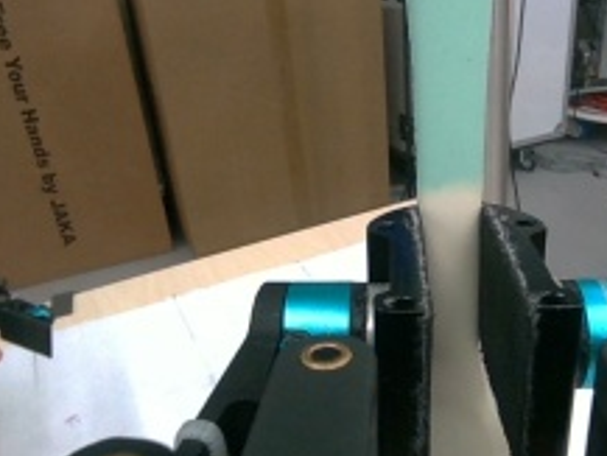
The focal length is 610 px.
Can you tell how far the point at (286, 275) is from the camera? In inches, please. 24.6 inches
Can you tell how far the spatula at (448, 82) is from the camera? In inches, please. 3.5 inches
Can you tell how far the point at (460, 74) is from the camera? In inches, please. 3.4 inches
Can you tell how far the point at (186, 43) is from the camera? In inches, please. 72.6 inches
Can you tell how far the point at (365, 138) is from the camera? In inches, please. 85.6 inches
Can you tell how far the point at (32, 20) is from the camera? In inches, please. 70.3 inches
